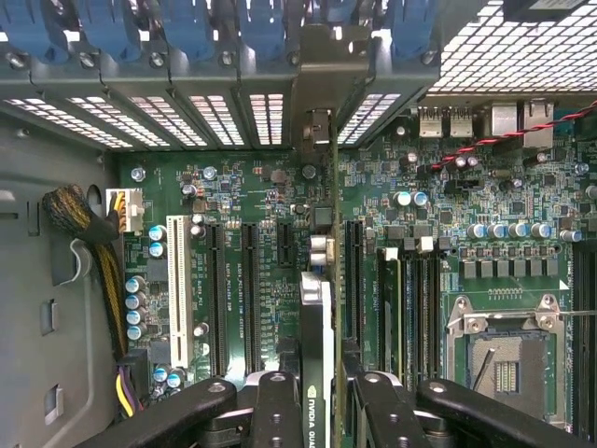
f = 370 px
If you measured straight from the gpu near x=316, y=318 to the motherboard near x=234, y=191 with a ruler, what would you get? About 11.0 centimeters
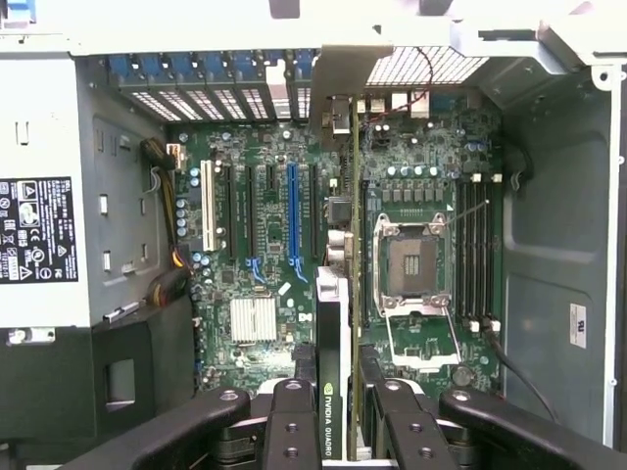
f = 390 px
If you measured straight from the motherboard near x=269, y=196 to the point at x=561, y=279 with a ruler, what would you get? About 26.0 centimeters
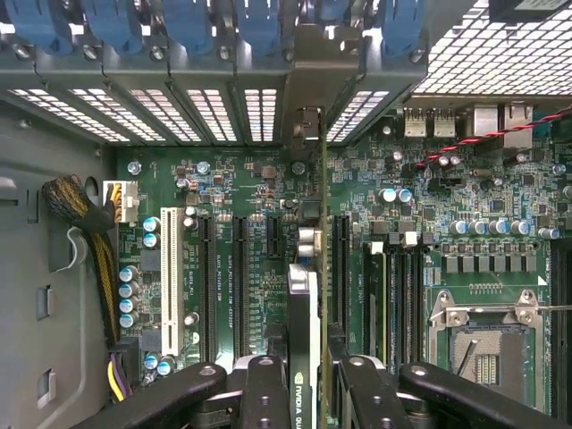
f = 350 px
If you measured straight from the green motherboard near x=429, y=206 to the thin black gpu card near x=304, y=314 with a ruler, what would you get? About 13.0 centimeters
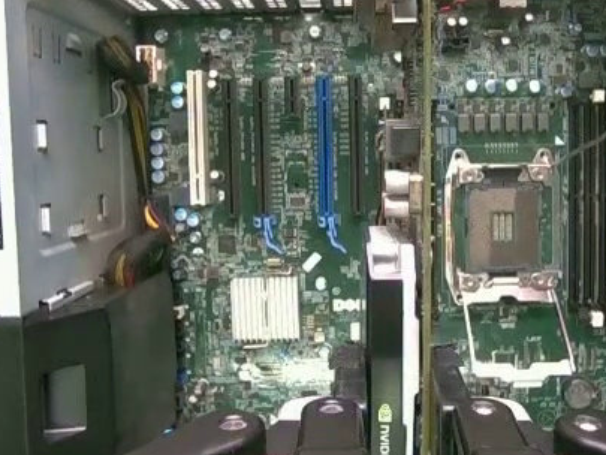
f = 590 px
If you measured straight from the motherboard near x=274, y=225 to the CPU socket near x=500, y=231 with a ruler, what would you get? About 15.0 centimeters
